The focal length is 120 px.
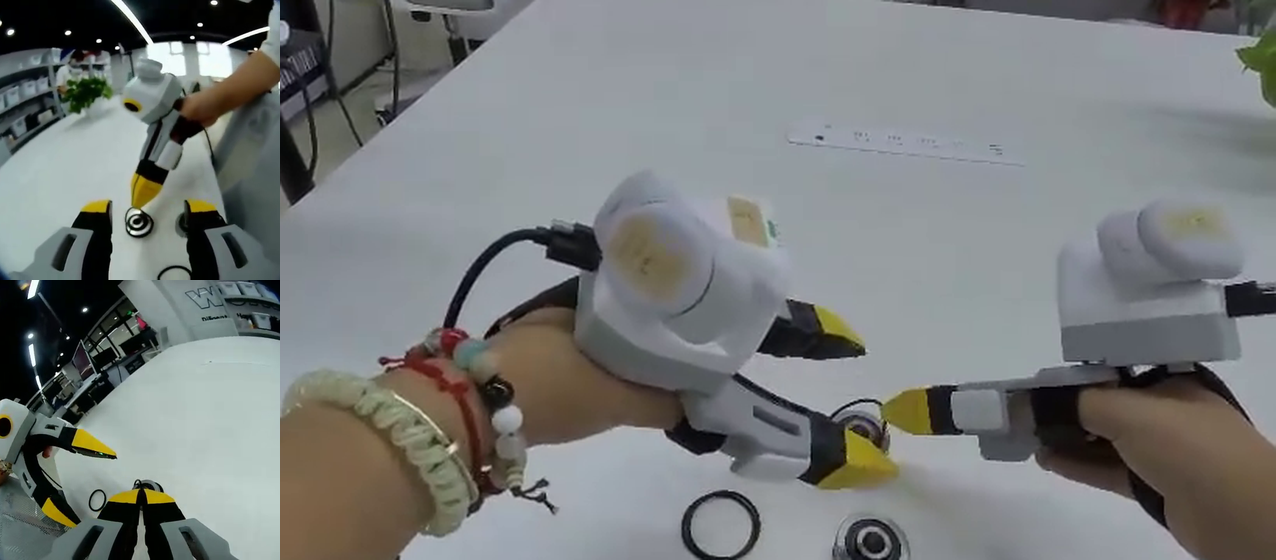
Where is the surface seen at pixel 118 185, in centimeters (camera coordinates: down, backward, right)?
(9.6, -24.6, -4.7)

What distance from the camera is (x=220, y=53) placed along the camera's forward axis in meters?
3.27

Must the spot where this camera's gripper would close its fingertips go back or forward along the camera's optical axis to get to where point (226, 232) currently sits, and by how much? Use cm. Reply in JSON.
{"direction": "back", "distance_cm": 7.0}

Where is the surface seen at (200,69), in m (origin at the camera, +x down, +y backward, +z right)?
(-2.791, -3.861, 2.281)

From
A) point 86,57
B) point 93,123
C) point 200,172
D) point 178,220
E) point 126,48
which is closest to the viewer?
point 178,220

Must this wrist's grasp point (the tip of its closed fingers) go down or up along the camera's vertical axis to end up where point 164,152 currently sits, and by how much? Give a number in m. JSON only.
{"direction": "up", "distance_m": 0.049}

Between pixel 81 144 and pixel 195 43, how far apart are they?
5.42 m

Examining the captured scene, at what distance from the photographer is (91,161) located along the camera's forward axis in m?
0.34

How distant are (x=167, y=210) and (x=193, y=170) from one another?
0.11 metres

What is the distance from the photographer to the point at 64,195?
9.10 inches

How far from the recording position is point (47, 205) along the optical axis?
0.669ft

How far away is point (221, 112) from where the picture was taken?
0.17 meters

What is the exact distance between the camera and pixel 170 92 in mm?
139

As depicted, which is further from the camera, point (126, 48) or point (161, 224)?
point (126, 48)

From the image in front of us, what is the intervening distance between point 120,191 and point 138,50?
5.47 m

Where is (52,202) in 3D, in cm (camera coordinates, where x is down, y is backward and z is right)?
(14.4, -21.3, -21.2)

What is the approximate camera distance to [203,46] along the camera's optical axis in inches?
133.43

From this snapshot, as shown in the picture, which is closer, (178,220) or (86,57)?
(178,220)

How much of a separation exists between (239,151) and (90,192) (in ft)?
1.06

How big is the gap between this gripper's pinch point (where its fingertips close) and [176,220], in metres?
0.07

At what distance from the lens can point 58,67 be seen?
194.3 centimetres

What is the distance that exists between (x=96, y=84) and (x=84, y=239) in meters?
0.78

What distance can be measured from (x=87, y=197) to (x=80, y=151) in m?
0.22

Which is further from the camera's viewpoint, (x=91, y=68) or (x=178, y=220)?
(x=91, y=68)

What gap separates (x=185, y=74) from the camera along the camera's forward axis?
4.13 m

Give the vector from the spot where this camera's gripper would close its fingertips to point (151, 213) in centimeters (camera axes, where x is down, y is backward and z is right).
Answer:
(5.8, -6.5, 0.9)

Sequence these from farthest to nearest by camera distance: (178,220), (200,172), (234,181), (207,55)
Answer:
(207,55), (200,172), (234,181), (178,220)
